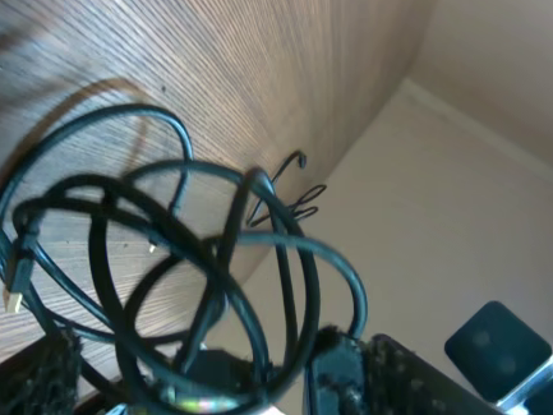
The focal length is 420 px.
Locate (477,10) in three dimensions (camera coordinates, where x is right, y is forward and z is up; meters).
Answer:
(0.299, 0.655, 0.296)

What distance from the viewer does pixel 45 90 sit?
14.5cm

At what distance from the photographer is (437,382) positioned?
0.239ft

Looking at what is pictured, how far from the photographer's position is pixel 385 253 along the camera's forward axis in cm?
95.1

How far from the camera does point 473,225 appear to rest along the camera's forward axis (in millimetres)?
952

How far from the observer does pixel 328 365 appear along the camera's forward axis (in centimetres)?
17.7

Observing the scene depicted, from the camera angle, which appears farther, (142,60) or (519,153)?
(519,153)

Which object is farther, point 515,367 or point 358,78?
point 358,78

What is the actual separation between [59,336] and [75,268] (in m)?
0.19

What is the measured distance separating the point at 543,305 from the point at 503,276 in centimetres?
9.6

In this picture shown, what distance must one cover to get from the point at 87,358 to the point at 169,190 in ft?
0.70

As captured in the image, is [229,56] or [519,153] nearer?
[229,56]

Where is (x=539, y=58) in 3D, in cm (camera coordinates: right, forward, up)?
(39.8, 67.6, 22.9)

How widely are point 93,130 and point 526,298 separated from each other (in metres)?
0.99

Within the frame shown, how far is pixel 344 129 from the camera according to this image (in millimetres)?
733

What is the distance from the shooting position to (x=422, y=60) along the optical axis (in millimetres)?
869

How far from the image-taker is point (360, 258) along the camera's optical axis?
95.3cm

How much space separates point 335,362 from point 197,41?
0.17 metres

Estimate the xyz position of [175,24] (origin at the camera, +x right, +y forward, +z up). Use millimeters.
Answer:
(-46, 185, 84)

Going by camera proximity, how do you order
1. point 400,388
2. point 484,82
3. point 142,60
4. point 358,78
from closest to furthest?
1. point 400,388
2. point 142,60
3. point 358,78
4. point 484,82

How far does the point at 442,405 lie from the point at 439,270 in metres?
0.94

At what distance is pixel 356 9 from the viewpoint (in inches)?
15.03

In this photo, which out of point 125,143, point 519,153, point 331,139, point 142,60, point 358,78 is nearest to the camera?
point 142,60
